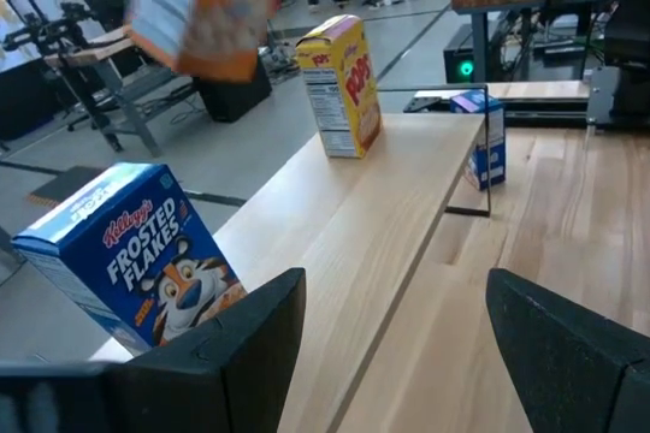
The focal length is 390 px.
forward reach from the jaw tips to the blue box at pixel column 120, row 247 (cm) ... 9
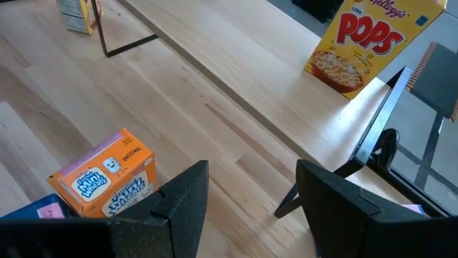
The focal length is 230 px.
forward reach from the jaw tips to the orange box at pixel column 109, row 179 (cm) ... 7
